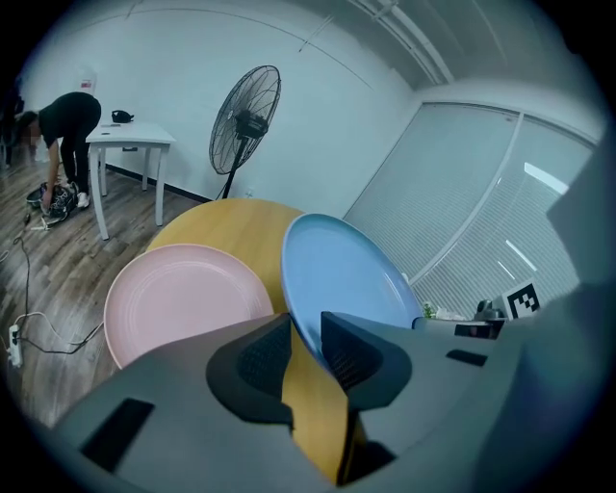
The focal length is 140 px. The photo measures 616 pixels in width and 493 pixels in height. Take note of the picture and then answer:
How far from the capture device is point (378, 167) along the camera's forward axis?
1.442 metres

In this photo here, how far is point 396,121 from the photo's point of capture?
1.165m

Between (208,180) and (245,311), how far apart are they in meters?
1.761

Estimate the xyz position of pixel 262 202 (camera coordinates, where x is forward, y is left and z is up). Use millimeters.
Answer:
(628, 201, 189)

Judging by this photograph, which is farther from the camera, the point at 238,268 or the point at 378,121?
the point at 378,121

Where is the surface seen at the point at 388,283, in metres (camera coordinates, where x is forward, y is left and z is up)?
(0.198, -0.123, -0.059)

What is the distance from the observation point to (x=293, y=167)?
57.14 inches

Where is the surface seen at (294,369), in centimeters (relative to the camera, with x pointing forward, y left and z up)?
(20.5, 2.2, -21.6)

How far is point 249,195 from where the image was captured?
1609 millimetres

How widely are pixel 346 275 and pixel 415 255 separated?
1.029m

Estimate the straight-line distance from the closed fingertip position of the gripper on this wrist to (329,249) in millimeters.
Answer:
70

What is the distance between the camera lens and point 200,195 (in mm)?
1466

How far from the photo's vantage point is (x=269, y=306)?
24.2 centimetres

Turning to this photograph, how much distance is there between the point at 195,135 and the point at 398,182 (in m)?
2.095

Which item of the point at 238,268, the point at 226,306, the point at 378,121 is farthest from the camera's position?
the point at 378,121

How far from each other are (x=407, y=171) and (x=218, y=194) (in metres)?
2.017

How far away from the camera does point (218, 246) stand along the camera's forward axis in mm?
317

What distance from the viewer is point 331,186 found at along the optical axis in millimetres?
1570

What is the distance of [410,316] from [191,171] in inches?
81.32

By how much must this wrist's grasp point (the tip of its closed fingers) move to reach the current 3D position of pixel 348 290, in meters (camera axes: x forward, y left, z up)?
(0.041, -0.038, 0.003)

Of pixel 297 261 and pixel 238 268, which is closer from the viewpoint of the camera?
pixel 297 261

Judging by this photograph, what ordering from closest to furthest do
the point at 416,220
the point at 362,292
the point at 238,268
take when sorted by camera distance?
the point at 362,292, the point at 238,268, the point at 416,220

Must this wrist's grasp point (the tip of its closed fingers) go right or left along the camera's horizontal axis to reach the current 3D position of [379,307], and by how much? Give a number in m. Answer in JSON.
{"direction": "right", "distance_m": 0.083}

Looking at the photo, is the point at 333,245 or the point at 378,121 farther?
the point at 378,121

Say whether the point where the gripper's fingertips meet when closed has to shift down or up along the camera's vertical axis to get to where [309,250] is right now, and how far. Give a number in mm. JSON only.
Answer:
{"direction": "up", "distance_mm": 47}

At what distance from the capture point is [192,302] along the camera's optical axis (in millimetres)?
192

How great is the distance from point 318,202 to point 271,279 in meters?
1.470
